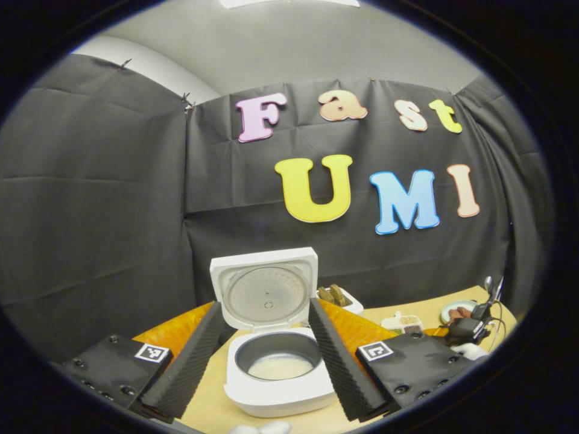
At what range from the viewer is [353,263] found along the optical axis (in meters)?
0.861

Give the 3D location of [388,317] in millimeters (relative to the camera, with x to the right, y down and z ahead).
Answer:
(420, 459, 611)

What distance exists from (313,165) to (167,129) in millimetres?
872

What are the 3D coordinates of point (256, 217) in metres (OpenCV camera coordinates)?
(-0.161, 0.005, 0.920)

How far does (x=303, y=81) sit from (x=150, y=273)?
4.866 ft

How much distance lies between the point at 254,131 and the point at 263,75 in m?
2.162

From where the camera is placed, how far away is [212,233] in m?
0.945

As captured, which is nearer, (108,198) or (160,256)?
(108,198)

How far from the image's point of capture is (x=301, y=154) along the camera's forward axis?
0.906m

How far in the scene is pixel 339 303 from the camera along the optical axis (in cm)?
59.1

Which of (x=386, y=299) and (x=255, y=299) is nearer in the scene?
(x=255, y=299)

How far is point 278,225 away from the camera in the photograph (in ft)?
2.975

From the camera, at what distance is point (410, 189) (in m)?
0.809

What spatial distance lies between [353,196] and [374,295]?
22.71 inches

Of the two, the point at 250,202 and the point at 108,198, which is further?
the point at 250,202

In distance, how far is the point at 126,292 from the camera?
0.499 meters

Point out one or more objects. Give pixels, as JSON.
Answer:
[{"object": "white rice cooker", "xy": [275, 392]}, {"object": "orange mat", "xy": [174, 331]}]

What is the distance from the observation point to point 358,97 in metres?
0.850
